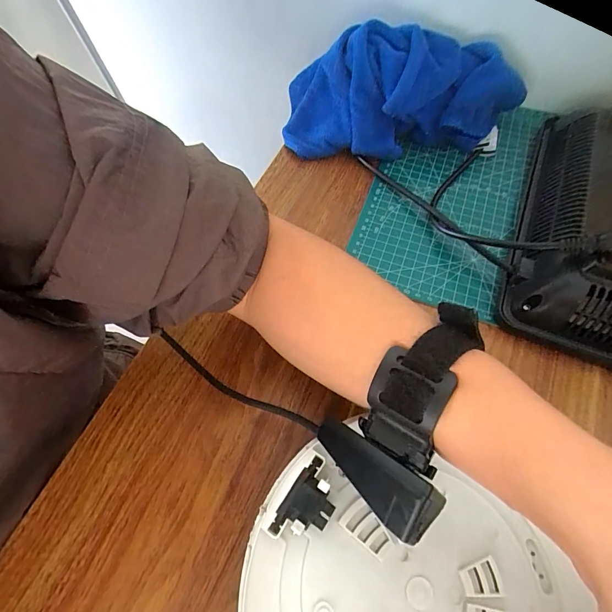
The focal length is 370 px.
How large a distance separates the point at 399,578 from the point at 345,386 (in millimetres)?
124

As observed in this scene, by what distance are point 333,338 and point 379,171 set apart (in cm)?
25.0

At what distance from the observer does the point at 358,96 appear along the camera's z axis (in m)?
0.367

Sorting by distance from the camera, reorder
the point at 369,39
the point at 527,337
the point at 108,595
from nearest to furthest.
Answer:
the point at 108,595, the point at 527,337, the point at 369,39

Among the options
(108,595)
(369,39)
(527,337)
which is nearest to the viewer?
(108,595)

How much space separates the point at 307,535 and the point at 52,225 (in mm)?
225

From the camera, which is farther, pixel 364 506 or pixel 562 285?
pixel 562 285

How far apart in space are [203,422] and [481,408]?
0.637ft

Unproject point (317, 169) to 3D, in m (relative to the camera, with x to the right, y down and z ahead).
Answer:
(0.012, -0.144, 0.387)

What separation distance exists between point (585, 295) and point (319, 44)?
1.174 ft

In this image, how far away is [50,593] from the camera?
22.6 cm

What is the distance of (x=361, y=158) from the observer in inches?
15.41

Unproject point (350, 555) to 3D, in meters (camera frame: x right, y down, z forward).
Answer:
(0.027, 0.154, 0.227)

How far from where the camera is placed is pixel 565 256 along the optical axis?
284mm

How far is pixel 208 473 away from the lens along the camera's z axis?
25.7 centimetres

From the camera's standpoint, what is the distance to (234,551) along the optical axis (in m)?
0.236

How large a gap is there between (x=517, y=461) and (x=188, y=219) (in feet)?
0.586

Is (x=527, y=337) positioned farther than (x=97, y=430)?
Yes

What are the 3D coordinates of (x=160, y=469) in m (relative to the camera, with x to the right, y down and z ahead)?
(-0.102, 0.115, 0.259)

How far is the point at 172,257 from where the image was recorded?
0.180 m

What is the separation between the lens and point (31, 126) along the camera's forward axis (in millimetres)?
146

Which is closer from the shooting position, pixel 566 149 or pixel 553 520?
pixel 553 520

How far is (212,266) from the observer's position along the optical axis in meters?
0.193
